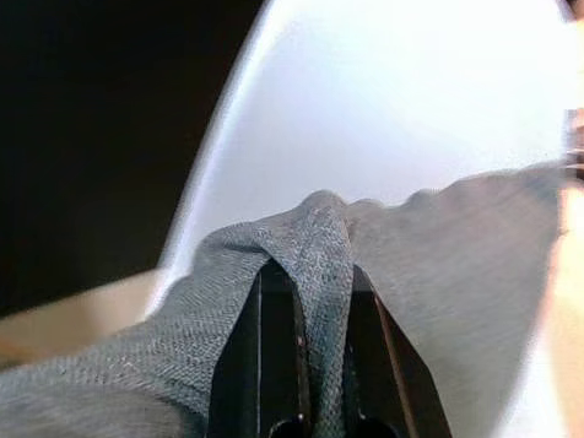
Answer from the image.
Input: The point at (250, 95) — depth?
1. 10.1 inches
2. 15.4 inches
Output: 2
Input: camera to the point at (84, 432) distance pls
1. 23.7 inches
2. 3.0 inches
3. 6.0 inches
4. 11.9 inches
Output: 2
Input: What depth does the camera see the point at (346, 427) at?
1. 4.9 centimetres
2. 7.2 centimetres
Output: 2
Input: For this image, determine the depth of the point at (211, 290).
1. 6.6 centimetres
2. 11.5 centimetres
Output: 2
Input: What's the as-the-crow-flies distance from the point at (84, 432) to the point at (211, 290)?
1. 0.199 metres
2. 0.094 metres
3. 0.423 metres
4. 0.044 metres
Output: 4
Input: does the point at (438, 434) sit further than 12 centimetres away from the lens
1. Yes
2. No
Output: 2
